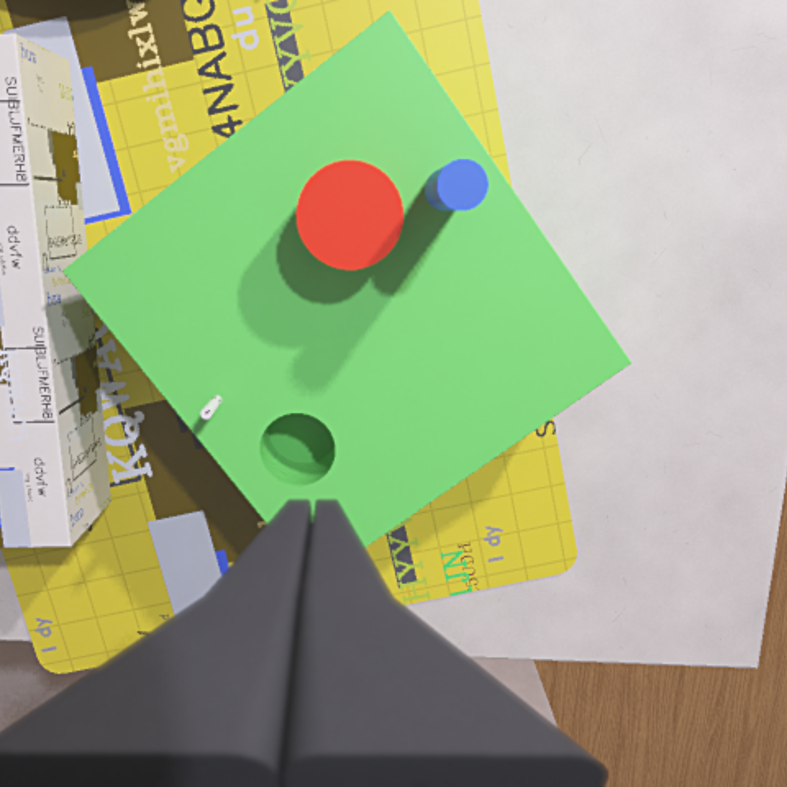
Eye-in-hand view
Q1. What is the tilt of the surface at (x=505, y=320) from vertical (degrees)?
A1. 90°

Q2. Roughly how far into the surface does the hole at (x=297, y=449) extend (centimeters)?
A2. 3.2cm

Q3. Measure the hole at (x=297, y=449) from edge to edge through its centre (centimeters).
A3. 3.1cm

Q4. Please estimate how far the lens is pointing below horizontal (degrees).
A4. 77°

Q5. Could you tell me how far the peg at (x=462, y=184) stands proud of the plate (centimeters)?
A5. 6.3cm

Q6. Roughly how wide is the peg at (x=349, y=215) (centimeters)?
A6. 3.8cm

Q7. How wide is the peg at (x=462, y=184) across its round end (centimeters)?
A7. 1.6cm

